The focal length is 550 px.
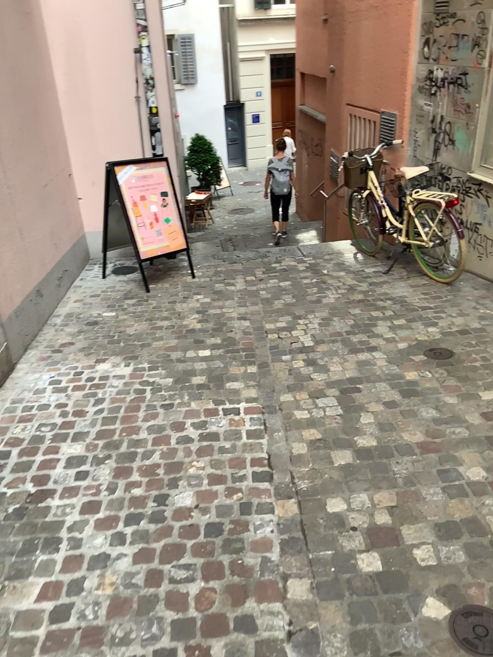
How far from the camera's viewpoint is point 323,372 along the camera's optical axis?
3293mm

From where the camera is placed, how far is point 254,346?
3.70 m

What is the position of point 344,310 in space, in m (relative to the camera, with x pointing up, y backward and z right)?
(0.08, -4.22, 0.76)

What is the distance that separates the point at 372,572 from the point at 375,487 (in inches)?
17.9

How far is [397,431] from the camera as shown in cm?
265

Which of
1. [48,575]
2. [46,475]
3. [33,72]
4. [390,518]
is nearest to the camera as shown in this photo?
[48,575]

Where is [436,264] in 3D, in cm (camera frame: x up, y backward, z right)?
(48, -461, 161)

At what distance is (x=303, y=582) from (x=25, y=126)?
3.69 m

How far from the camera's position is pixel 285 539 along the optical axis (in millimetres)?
2049

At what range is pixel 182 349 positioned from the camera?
12.2ft

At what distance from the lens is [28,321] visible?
3.79 metres

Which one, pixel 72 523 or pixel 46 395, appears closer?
pixel 72 523

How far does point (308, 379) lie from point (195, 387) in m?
0.67

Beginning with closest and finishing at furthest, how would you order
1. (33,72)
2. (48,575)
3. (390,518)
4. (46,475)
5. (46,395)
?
1. (48,575)
2. (390,518)
3. (46,475)
4. (46,395)
5. (33,72)

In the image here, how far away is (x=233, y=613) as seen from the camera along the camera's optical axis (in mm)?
1747

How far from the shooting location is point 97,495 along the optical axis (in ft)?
7.66

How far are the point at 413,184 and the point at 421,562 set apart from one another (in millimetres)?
3474

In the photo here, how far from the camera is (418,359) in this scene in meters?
3.34

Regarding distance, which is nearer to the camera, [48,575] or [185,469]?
[48,575]

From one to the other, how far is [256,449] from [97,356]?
4.91ft

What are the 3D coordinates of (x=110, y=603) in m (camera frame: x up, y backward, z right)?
(-0.94, -1.81, -0.45)

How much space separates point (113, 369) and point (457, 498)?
2145 mm
